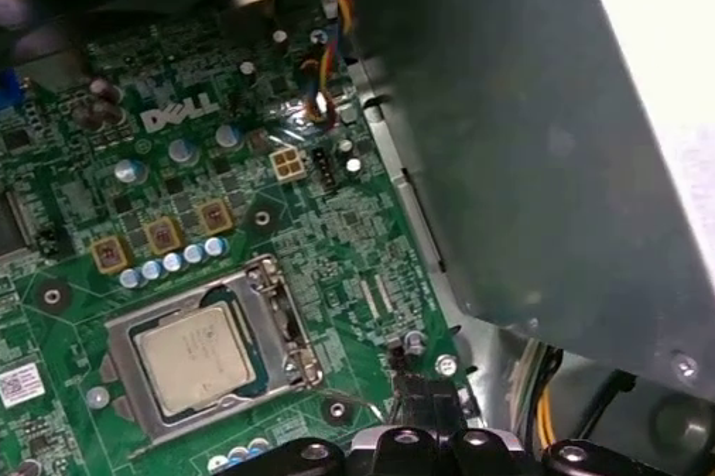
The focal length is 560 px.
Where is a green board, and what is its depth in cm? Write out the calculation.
Position in the image: (338, 240)
Opposite edges: (77, 89), (209, 465)
Span in the image = sqrt((209 - 77)^2 + (465 - 89)^2) = 398 px
Physical span: about 14.1 cm
Distance from the camera = focal length * physical span / span in the image = 560 * 14.1 / 398 = 19.8 cm
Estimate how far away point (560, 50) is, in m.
0.090
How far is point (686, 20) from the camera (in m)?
0.078
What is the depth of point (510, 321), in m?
0.170
